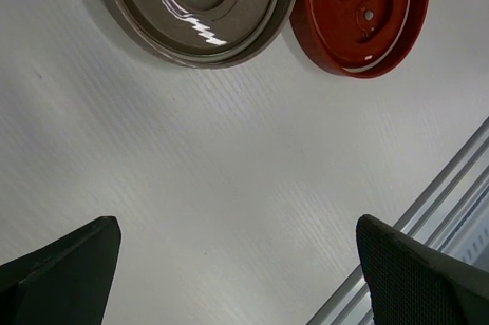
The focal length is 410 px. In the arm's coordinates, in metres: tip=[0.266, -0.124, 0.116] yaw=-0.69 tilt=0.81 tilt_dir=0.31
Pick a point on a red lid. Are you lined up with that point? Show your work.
Red lid: at (360, 8)
Spot straight below the gripper: (145, 173)
Gap right in the image ≈ 0.157 m
Gap up in the image ≈ 0.101 m
Image right, in the arm's axes = (cos(yaw), sin(yaw)) = (cos(-0.69), sin(-0.69)) = (0.771, -0.637)
Image up, in the arm's axes = (-sin(yaw), cos(yaw)) = (0.637, 0.771)
Move = gap right · image right + gap up · image up = 0.157 · (0.771, -0.637) + 0.101 · (0.637, 0.771) = (0.185, -0.022) m
Goal = tip + move = (0.266, -0.124) + (0.185, -0.022) = (0.451, -0.146) m
Length of the move = √(0.185² + (-0.022)²) = 0.186 m
Lined up (within 0.02 m)? 0.186 ≥ 0.02, so no
